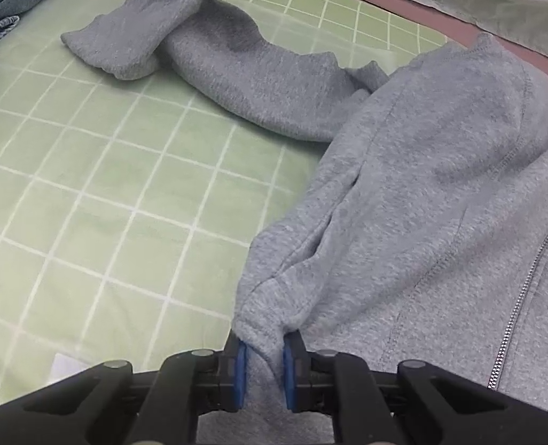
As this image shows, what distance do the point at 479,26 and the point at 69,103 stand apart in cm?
47.4

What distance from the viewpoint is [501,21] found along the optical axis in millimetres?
405

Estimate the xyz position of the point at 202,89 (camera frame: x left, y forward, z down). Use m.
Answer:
(0.054, 0.289, -0.102)

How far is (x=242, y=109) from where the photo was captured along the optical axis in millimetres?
286

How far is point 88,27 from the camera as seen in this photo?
1.015 feet

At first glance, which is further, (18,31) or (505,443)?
(18,31)

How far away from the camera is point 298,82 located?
32.1 centimetres

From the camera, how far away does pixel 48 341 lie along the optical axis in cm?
18.7

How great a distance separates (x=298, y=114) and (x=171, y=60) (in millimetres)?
107

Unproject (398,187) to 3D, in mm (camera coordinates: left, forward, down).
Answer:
(-61, 188, -17)

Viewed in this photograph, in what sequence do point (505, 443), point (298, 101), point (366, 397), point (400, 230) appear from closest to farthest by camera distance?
point (505, 443) → point (366, 397) → point (400, 230) → point (298, 101)

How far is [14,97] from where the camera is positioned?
0.258 metres

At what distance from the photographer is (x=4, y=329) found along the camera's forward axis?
0.183 m

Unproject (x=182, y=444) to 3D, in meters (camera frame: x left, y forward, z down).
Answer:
(0.016, 0.060, 0.038)

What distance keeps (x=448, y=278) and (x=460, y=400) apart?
0.342 ft

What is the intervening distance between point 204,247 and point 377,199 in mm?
107

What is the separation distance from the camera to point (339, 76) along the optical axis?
1.039ft

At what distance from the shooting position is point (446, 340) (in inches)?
6.34

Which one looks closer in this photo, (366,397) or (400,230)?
(366,397)

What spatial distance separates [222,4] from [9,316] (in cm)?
26.4

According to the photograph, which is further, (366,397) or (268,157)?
(268,157)

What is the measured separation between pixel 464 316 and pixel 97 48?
331mm

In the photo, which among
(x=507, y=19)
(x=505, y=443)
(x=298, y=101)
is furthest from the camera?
(x=507, y=19)
